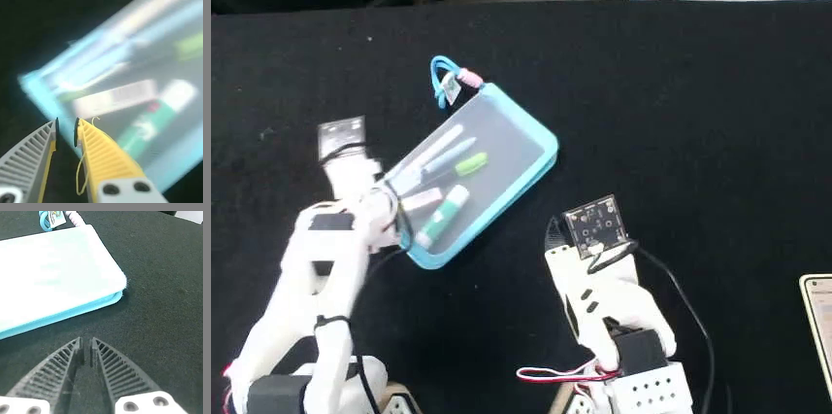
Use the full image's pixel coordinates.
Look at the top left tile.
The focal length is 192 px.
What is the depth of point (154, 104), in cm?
15.7
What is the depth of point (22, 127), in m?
0.153
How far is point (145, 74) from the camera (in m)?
0.157
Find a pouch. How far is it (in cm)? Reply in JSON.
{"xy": [138, 76], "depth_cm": 15.6}
